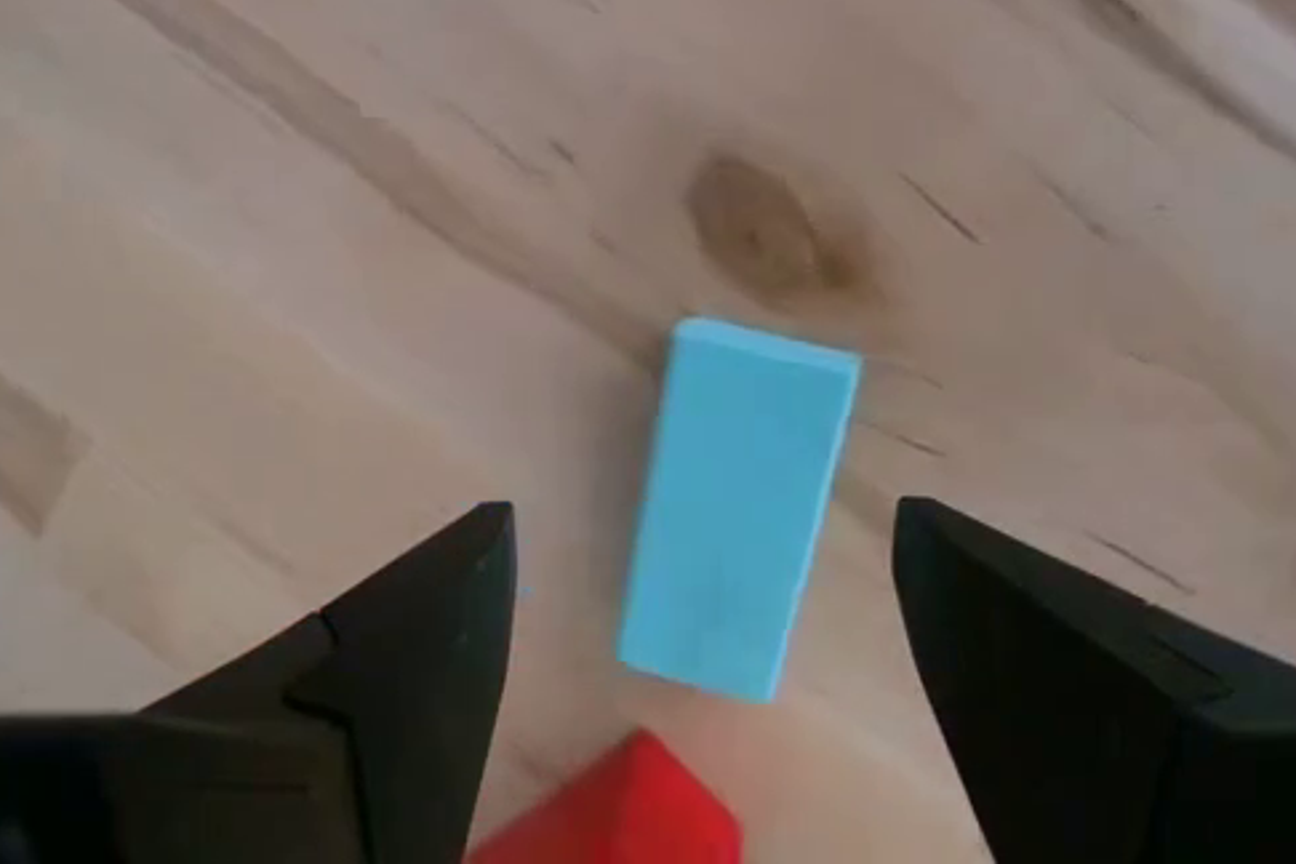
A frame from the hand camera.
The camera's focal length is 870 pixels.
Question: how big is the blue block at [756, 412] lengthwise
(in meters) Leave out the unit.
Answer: 0.062

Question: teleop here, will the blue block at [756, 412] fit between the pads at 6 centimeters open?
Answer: yes

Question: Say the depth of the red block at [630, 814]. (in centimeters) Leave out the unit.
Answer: 15.1

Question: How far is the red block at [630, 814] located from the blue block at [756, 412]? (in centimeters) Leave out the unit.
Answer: 7.5

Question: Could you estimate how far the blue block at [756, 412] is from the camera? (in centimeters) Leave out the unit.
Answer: 13.9

